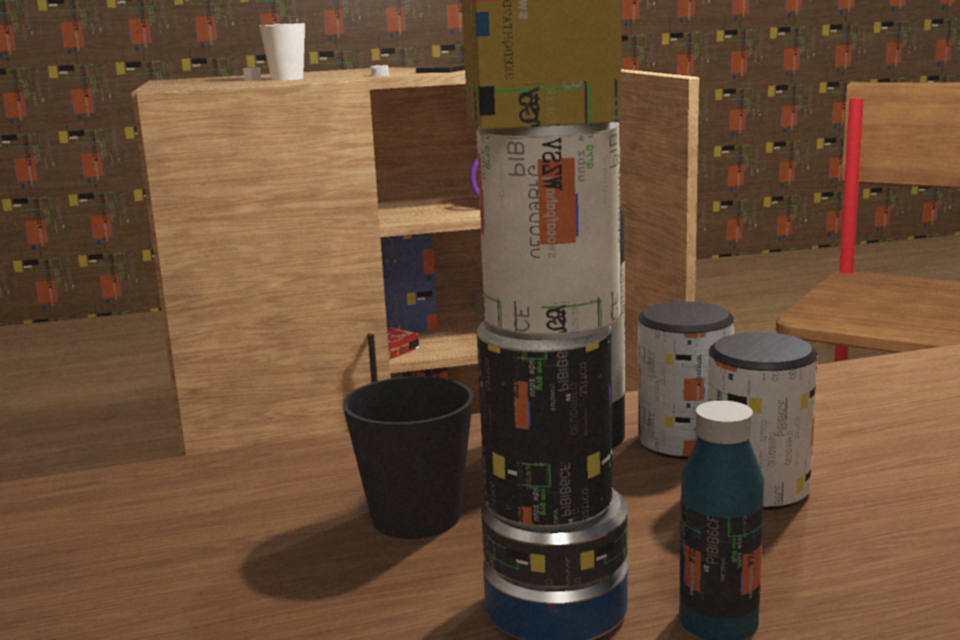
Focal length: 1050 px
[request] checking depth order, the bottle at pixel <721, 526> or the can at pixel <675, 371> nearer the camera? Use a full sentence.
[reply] Measured from the camera, the closer of the bottle at pixel <721, 526> and the can at pixel <675, 371> is the bottle.
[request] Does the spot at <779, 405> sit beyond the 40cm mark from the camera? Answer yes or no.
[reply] yes
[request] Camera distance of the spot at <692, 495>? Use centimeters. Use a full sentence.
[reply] The estimated depth of the spot at <692, 495> from the camera is 57.3cm.
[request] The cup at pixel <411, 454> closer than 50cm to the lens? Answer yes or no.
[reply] no
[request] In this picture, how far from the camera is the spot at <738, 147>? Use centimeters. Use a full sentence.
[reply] From the viewpoint of this photo, the spot at <738, 147> is 413.5cm away.
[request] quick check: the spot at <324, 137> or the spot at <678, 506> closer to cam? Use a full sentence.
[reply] Of the spot at <324, 137> and the spot at <678, 506>, the one in front from the camera's view is the spot at <678, 506>.
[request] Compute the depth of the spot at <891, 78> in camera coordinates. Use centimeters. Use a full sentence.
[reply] The spot at <891, 78> has a depth from the camera of 418.6cm.
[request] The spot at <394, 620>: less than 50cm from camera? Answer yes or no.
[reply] no
